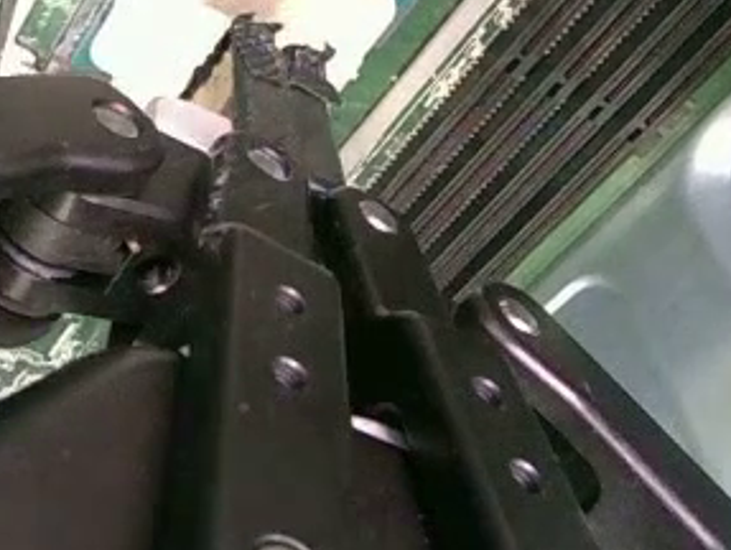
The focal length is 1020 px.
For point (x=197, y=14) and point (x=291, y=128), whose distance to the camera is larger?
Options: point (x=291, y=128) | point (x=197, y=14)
point (x=197, y=14)
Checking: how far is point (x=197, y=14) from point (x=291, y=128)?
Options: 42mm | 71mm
42mm
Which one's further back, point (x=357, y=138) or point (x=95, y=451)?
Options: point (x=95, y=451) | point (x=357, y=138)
point (x=357, y=138)
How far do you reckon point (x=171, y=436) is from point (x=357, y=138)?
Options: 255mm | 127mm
127mm
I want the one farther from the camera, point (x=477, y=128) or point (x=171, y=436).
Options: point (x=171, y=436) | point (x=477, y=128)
point (x=477, y=128)
